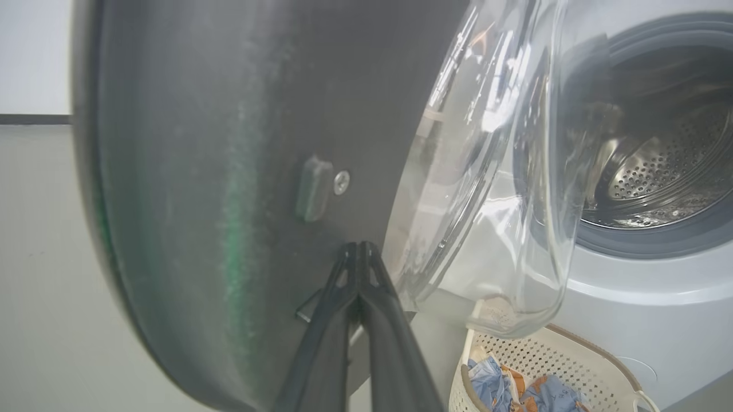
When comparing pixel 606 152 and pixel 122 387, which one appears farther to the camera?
pixel 606 152

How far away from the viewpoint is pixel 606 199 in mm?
684

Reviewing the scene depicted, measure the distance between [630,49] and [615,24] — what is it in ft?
0.12

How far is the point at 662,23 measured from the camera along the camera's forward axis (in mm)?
310

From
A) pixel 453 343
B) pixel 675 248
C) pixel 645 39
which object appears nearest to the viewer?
pixel 645 39

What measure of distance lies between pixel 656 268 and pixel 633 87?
14.32 inches

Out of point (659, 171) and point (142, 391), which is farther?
point (659, 171)

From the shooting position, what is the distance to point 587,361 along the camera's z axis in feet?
1.61

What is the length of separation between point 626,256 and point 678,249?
64 mm

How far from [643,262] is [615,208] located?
0.31 metres

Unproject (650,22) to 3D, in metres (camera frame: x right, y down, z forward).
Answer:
(0.339, -0.211, 0.315)

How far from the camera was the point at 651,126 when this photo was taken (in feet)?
1.89

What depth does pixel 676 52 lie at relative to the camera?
317mm

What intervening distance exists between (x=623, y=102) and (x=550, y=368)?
0.56 m

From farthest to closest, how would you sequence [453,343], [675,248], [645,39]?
[453,343], [675,248], [645,39]

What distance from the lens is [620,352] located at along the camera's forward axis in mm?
484

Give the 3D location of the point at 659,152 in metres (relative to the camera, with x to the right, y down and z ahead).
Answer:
(0.641, -0.103, 0.591)

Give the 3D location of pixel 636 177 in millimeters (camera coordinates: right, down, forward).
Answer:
(623, -53, 633)

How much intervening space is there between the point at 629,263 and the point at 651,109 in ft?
1.16

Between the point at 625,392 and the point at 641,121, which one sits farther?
the point at 641,121

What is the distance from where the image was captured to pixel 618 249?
0.44 m

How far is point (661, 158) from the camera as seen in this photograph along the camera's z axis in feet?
1.95

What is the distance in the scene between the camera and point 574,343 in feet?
1.64
